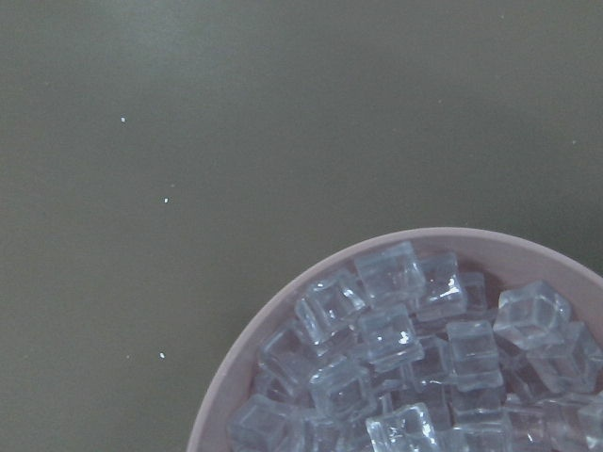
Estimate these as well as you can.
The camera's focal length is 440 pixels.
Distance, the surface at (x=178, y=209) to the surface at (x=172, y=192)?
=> Somewhere around 0.5 in.
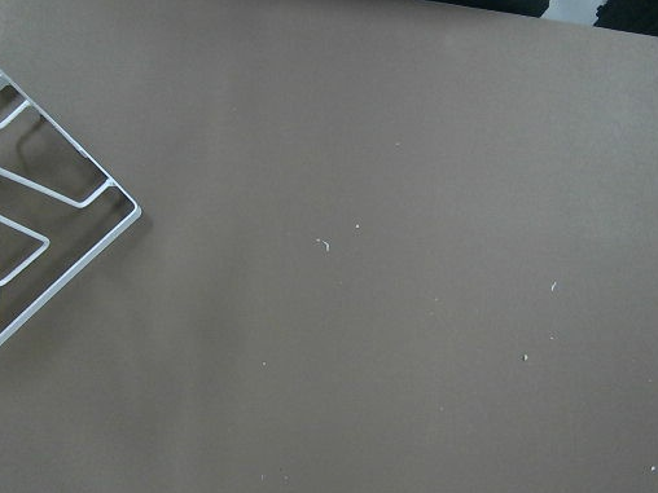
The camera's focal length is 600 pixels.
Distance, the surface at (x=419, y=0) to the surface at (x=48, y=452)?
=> Somewhere around 15.6 in.
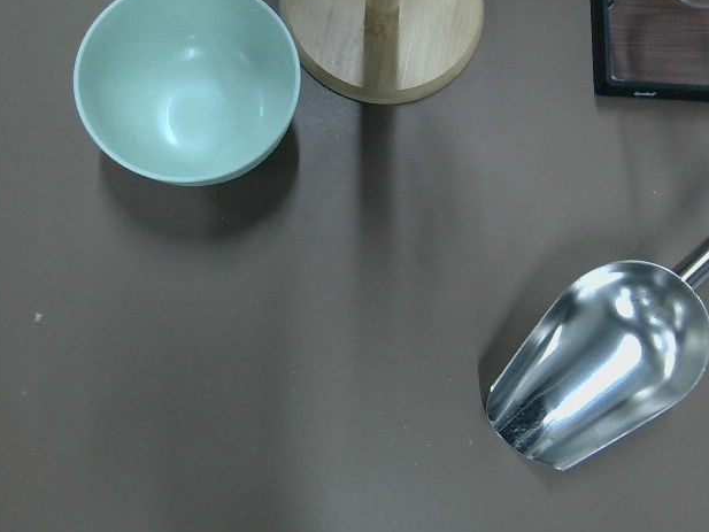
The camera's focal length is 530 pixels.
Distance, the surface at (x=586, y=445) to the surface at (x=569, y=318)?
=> Somewhere around 3.2 in.
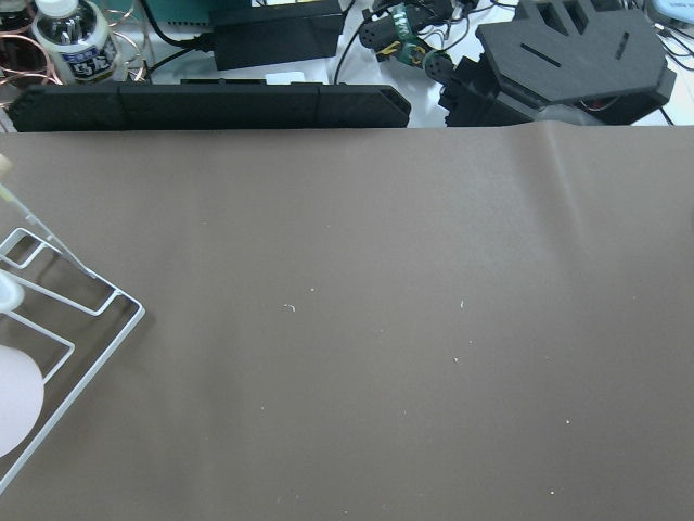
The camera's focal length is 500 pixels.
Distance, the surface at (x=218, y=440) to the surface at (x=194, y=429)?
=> Somewhere around 0.8 in.
